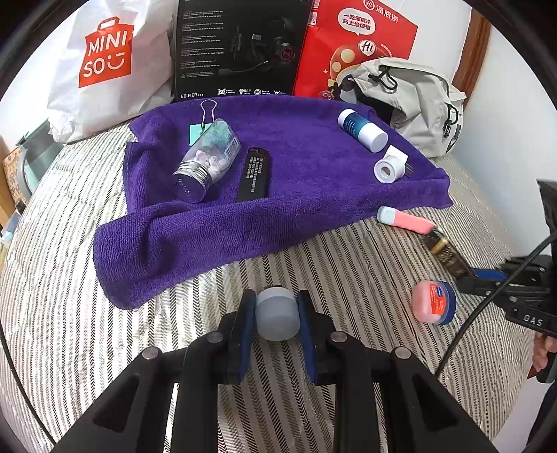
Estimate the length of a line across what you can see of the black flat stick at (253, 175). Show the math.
True span ≈ 2.4 cm
Endpoints: (242, 174), (270, 177)
Span in pixels = sqrt((270 - 242)^2 + (177 - 174)^2) = 28 px
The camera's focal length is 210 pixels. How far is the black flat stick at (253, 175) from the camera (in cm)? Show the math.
Distance from the camera = focal length * true span / span in pixels = 210 * 2.4 / 28 = 18.0 cm
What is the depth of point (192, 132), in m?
0.195
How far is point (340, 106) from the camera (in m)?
0.284
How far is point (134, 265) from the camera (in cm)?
9.6
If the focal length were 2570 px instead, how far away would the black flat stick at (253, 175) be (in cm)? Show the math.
Distance from the camera = focal length * true span / span in pixels = 2570 * 2.4 / 28 = 220.3 cm
